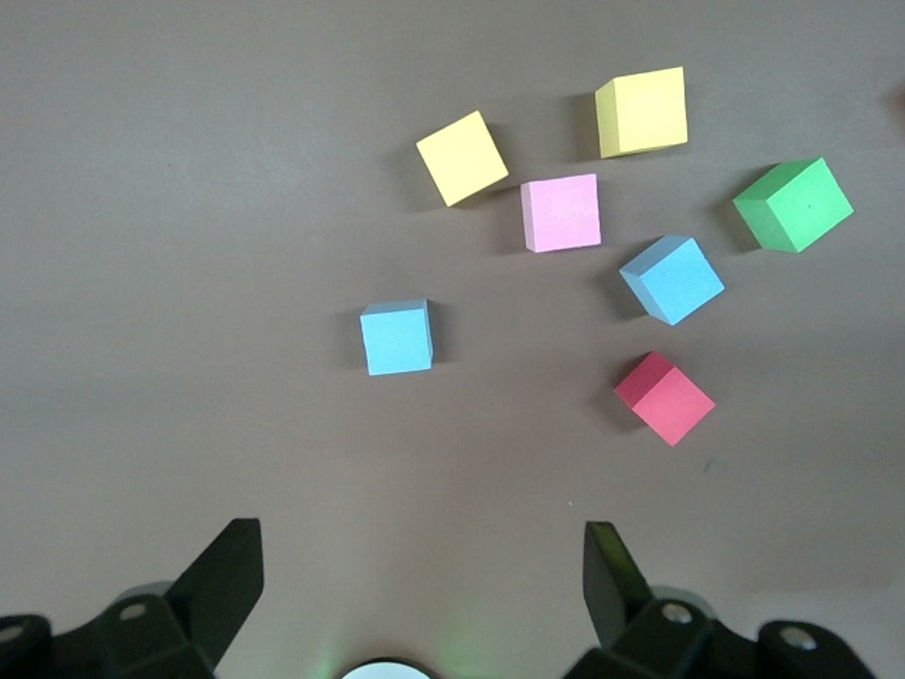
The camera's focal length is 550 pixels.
For the light blue block seen at (670, 276) to come in line with the fixed gripper, does it have to move right?
=> no
Sideways direction to move the gripper away from the yellow cube seen at (642, 105)?
=> left
Regarding the picture, is the pink block seen at (560, 211) down or up from the yellow cube seen at (642, 105)?
=> down
The light blue block seen at (670, 276) is the goal: which vertical direction on screen gets the yellow cube seen at (642, 105) there?
=> down
hand right of the pink block seen at (560, 211)?
=> no
Would the fingertips overshoot the level of the pink block seen at (560, 211) were the gripper moved 56 centimeters forward along its axis?
=> yes
